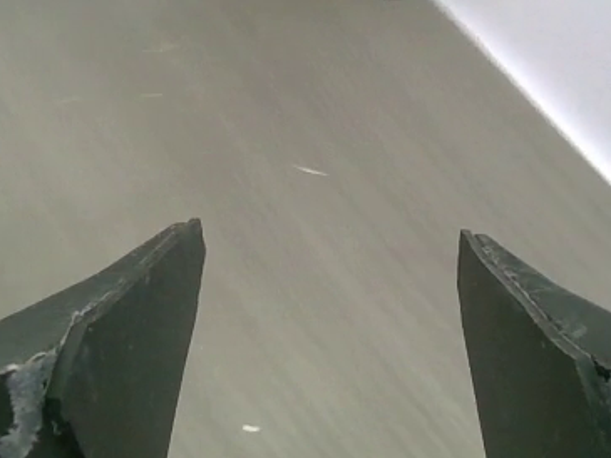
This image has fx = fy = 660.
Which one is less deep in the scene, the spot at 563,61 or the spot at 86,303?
The spot at 86,303.
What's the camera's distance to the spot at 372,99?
68.5 cm.
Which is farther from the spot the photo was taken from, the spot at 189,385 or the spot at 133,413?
The spot at 189,385.
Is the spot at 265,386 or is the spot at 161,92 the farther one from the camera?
The spot at 161,92.
